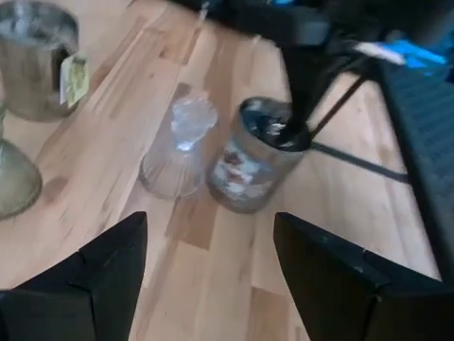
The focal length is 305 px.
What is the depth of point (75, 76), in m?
0.29
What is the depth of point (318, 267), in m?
0.08
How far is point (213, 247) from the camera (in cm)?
29.0
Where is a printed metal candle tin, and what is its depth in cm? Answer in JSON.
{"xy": [256, 155], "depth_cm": 26.6}
